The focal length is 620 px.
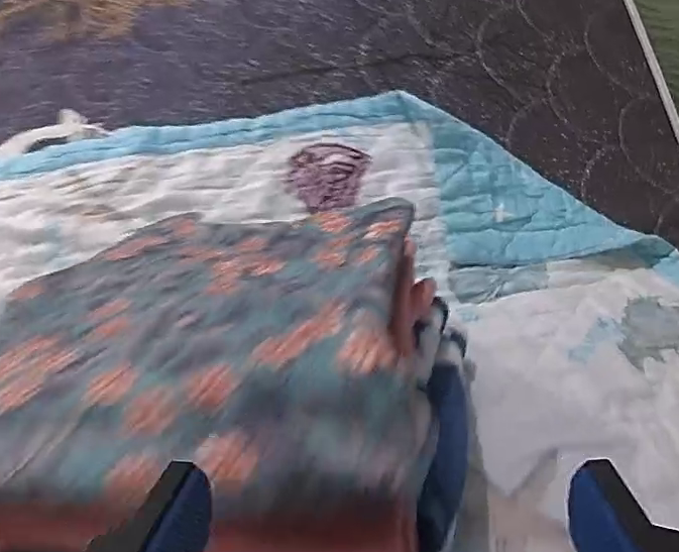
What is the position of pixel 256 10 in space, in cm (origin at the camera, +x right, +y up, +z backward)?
(-11.7, 36.2, -79.1)

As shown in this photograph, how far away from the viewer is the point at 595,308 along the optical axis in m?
0.502

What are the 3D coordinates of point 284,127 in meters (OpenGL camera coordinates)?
(-0.065, 0.172, -0.706)

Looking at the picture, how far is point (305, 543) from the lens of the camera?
0.188 meters

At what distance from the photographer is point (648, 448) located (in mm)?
357

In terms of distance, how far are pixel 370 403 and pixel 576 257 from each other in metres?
0.461

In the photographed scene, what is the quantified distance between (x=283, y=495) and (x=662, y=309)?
0.434m

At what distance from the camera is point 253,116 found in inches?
29.07

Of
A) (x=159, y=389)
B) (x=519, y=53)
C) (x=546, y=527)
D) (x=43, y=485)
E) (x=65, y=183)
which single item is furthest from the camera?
(x=519, y=53)

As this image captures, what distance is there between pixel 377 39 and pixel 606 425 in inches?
22.91

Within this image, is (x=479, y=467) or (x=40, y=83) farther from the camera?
(x=40, y=83)

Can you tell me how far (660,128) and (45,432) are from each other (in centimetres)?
79.2

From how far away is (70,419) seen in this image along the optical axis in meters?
0.206

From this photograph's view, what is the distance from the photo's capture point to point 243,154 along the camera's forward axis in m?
0.683

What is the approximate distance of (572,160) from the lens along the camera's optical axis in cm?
71.7

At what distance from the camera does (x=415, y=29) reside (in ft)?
2.539

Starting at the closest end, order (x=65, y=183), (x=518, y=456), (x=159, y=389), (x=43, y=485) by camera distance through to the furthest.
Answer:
(x=43, y=485) < (x=159, y=389) < (x=518, y=456) < (x=65, y=183)

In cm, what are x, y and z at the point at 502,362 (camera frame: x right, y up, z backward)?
(11.5, -6.1, -42.5)

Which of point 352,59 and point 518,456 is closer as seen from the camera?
point 518,456

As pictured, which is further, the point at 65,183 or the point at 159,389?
the point at 65,183

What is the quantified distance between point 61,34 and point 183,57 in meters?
0.211

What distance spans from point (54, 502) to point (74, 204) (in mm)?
516

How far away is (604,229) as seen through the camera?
635 millimetres
